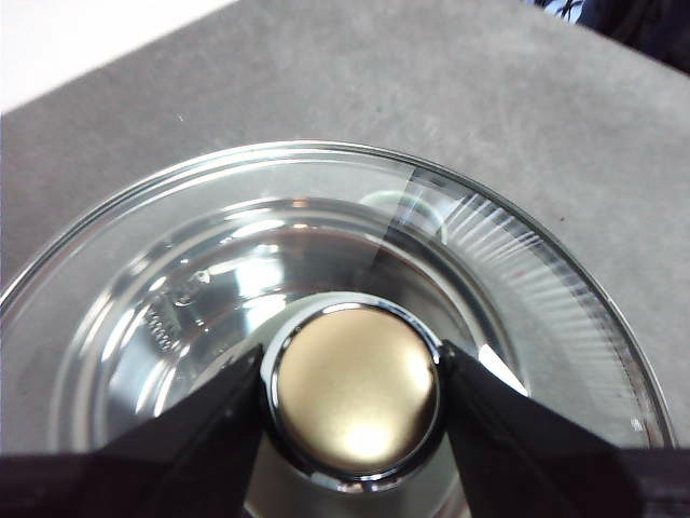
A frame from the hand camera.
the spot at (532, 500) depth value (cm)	7.6
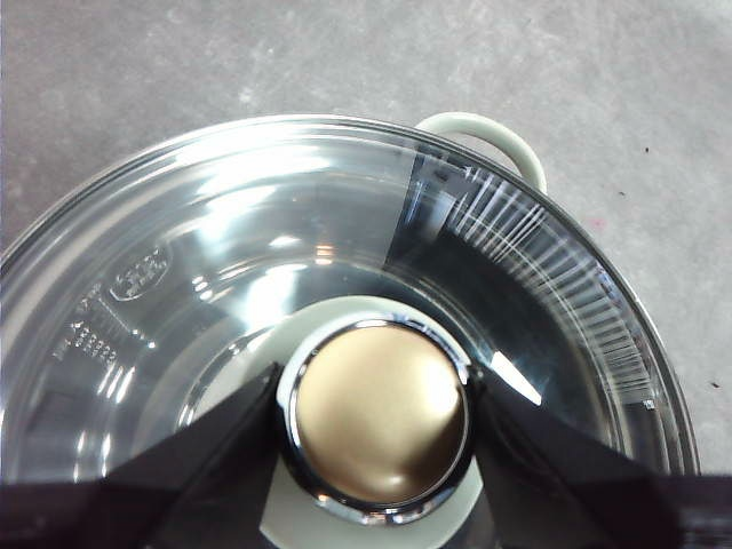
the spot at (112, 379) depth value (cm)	20.3
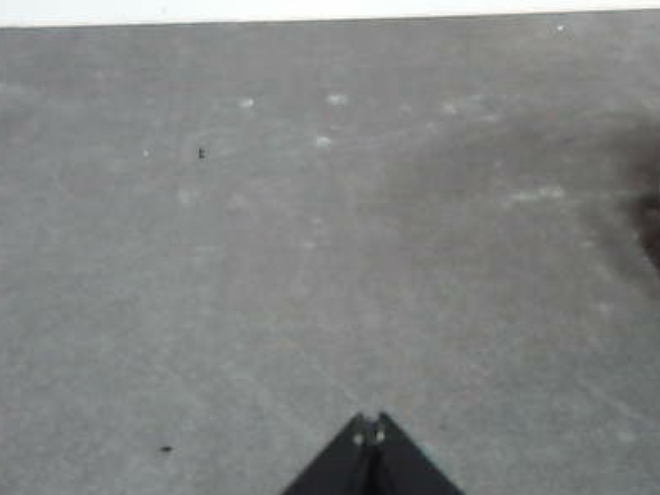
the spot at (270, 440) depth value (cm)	27.7
